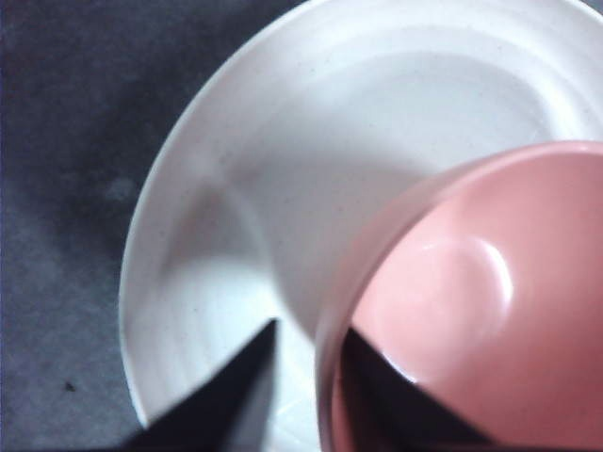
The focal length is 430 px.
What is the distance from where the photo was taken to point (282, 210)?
14.4cm

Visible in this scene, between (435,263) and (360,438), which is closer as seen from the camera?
(360,438)

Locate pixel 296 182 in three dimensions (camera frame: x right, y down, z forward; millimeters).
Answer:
(-4, -15, 143)

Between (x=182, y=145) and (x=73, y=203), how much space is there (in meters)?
0.042

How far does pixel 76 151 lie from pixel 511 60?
0.146 meters

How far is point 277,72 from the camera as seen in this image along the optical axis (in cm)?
13.1

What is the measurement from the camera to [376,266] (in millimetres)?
122

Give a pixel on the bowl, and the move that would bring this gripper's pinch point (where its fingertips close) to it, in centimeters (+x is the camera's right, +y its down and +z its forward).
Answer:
[470,310], offset (5.8, 0.1, 3.3)

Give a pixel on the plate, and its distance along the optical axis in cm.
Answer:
(282, 160), 13.9 cm

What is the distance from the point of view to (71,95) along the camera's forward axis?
13.2 cm

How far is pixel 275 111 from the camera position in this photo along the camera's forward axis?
135 mm

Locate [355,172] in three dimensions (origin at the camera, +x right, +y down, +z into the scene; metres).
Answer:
(0.016, -0.019, 0.148)

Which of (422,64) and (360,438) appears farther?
(422,64)

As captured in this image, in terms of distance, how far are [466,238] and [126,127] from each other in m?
0.119

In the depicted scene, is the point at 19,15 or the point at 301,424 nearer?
the point at 19,15

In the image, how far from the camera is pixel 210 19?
0.136m

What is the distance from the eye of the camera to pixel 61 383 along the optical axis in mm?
145

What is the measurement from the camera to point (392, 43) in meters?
0.140

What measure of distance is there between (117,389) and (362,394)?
10.3 centimetres
